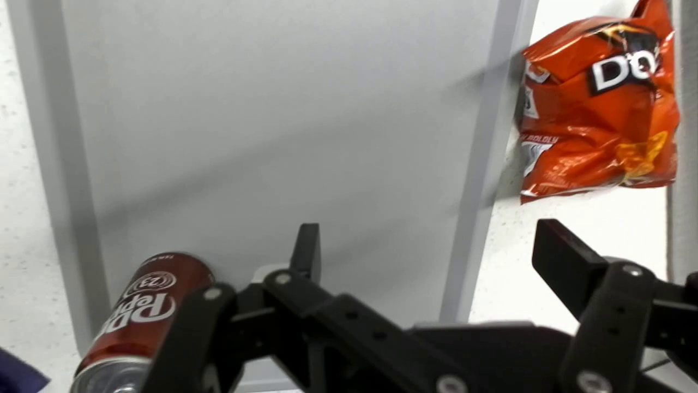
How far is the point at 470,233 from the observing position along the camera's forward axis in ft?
1.06

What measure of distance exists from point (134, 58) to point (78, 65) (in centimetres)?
3.2

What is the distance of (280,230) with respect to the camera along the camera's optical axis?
0.983ft

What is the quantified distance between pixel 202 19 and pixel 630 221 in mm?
383

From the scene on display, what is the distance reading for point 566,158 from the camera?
0.26 meters

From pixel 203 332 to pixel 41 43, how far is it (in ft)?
0.73

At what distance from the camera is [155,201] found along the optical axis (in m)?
0.28

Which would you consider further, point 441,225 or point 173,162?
point 441,225

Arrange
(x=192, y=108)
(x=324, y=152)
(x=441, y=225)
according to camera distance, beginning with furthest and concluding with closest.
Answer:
(x=441, y=225) > (x=324, y=152) > (x=192, y=108)

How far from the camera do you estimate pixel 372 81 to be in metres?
0.27

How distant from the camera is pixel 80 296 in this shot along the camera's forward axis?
0.901ft

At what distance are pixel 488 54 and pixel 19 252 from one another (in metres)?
0.35

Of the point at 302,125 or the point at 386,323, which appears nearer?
the point at 386,323

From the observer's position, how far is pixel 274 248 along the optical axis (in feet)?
1.00

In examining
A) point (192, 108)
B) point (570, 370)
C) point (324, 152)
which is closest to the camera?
point (570, 370)

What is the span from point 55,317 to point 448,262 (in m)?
0.31

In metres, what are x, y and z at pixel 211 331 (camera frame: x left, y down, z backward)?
(0.032, 0.032, -0.091)

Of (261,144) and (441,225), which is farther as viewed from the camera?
(441,225)

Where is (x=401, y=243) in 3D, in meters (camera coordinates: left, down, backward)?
(-0.039, 0.041, -0.322)

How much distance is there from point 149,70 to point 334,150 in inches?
5.00

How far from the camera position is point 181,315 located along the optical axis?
0.10 m

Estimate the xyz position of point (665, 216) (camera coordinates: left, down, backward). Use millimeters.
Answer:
(-285, 22, -363)

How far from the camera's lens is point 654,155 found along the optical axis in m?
0.26
